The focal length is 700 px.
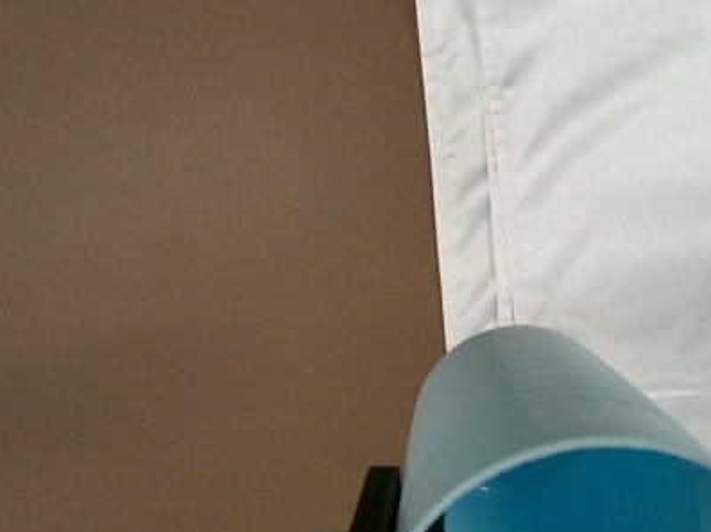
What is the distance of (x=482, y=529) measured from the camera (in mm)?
193

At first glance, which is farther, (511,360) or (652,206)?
(652,206)

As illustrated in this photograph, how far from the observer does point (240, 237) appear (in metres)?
0.54

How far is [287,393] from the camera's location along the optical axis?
0.56 meters

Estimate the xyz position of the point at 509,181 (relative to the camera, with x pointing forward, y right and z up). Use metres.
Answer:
(0.510, 0.115, 0.063)

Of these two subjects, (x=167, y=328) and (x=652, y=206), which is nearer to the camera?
(x=652, y=206)

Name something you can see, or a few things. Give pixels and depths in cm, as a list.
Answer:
- cup (586, 502): 19.0 cm

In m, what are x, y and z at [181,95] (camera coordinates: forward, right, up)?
(0.536, -0.127, 0.127)

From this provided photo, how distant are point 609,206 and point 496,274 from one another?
0.10m

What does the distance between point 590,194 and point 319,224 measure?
0.21 meters

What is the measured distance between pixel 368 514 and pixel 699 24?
0.48 meters

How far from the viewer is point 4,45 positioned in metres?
0.55

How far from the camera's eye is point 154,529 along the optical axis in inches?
22.92

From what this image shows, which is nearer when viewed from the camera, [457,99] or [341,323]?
[457,99]

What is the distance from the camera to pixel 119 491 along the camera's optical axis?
1.908ft

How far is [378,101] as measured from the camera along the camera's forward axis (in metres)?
0.52

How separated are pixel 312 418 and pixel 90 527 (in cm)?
20.3

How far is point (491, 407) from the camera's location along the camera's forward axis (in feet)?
0.45
